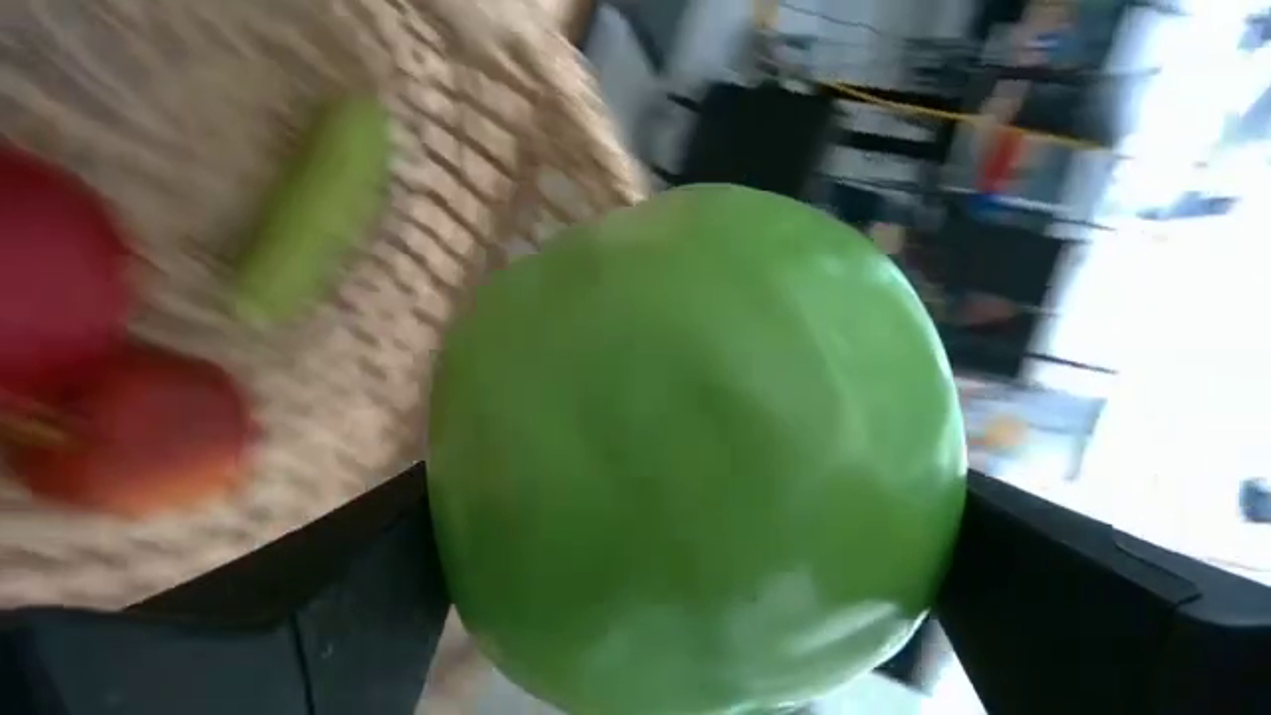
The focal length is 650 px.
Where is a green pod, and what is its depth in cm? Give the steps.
Location: (318, 189)
Endpoints: (247, 323), (386, 108)
Span in the image = sqrt((386 - 247)^2 + (323 - 108)^2) = 256 px
Actual span: about 12.5 cm
Depth = focal length * actual span / span in the image = 650 * 12.5 / 256 = 31.7 cm
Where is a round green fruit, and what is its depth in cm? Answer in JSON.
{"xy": [696, 435], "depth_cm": 7.7}
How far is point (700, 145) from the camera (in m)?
2.469
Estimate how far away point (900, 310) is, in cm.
8.7
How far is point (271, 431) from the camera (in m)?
0.366
